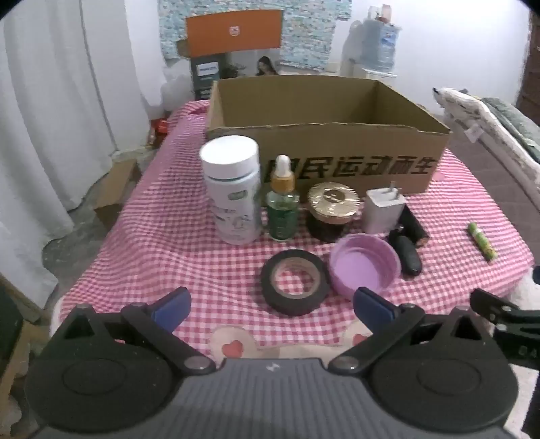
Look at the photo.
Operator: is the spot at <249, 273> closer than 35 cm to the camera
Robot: yes
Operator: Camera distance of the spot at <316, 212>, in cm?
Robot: 25.2 cm
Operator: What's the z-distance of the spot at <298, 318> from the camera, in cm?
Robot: 21.6 cm
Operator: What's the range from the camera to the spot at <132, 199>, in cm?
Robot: 31.5 cm
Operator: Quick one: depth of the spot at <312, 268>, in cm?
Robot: 23.6 cm
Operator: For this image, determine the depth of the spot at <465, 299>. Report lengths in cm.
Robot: 22.1 cm
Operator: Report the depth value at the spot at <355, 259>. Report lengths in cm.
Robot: 25.1 cm
